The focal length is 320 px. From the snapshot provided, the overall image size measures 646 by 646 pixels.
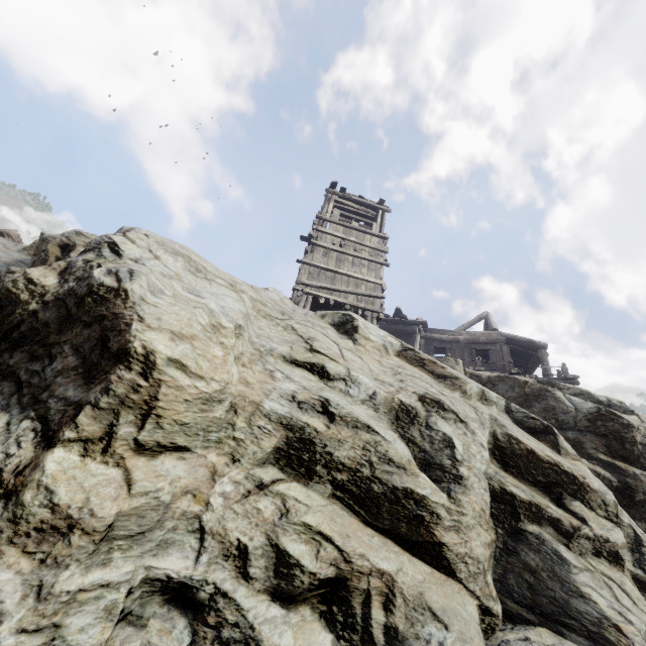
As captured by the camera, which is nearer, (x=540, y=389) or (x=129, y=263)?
(x=129, y=263)

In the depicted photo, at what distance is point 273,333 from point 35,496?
8.35 feet

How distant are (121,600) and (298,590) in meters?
1.11

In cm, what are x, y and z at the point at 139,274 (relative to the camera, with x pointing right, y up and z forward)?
(-139, 37, 245)

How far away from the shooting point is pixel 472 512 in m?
3.21

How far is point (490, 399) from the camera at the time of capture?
4.99 m

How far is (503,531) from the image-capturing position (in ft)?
12.6

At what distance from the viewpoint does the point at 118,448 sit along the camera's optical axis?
6.67 ft

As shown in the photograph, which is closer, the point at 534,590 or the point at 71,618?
the point at 71,618

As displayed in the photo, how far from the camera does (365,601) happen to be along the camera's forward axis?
2395mm

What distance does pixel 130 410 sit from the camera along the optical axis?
2.03 meters

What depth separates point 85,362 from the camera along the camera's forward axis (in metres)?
2.26

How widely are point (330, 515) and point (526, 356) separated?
21.6m

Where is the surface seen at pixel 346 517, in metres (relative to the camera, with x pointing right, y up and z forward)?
(0.21, -1.70, 2.82)

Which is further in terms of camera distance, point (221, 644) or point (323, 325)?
point (323, 325)

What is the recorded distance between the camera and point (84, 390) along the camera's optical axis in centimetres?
211

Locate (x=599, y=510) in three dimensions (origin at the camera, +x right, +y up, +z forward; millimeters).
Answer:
(3552, -2409, 4156)

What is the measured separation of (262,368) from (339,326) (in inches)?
80.6

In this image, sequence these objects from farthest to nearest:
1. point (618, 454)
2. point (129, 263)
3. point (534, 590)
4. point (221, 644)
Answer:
point (618, 454)
point (534, 590)
point (129, 263)
point (221, 644)

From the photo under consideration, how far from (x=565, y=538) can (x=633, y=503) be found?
120 inches

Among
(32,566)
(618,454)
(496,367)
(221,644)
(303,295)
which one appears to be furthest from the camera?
(496,367)

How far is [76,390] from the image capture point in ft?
6.96

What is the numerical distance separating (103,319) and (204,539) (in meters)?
1.66
